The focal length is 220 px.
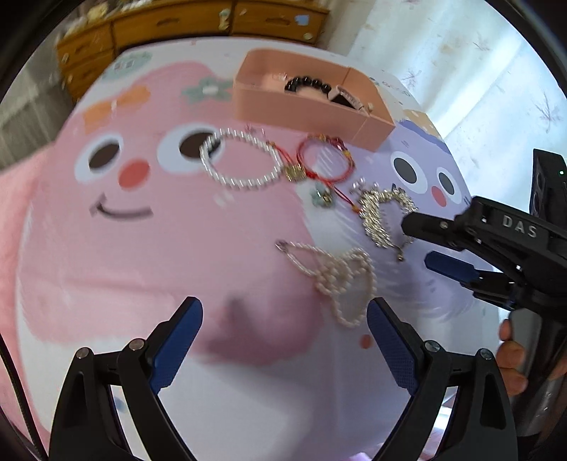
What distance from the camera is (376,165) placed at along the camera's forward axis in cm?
23.0

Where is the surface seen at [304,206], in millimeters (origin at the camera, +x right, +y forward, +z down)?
(20, 188, -30)

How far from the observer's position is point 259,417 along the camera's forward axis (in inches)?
4.86

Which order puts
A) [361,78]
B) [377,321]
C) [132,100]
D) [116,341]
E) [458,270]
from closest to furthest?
[377,321], [116,341], [458,270], [132,100], [361,78]

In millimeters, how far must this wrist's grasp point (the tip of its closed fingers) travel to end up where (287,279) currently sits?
34

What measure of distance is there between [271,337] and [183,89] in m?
0.30

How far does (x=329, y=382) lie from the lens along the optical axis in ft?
0.47

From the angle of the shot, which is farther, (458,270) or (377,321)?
(458,270)

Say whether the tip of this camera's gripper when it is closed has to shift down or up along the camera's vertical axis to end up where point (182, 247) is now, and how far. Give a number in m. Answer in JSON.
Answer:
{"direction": "up", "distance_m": 0.030}

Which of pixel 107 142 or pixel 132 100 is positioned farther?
pixel 132 100

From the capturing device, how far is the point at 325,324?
0.519 ft

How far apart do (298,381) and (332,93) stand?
0.971 feet

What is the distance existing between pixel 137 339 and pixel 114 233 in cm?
11.9

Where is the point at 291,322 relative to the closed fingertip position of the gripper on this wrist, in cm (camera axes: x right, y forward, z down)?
(0.7, 2.3, 2.6)

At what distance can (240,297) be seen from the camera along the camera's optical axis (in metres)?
0.15

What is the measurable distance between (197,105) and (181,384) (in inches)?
10.92

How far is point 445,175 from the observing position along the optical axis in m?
0.27

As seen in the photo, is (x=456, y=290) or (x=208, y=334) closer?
(x=208, y=334)

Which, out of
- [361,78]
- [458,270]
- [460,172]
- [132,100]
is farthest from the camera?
[460,172]

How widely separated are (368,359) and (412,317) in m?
0.06

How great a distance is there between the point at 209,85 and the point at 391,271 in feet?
1.01

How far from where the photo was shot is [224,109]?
0.691ft

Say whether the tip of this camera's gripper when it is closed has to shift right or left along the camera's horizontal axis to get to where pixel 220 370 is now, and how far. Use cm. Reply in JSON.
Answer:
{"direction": "left", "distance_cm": 4.4}

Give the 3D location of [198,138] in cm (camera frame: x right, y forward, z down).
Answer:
(-8.3, 19.0, -10.2)

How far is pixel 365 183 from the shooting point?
0.21 metres

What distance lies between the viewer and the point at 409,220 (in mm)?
142

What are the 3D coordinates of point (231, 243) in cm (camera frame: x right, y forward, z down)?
(-3.9, 16.3, 0.2)
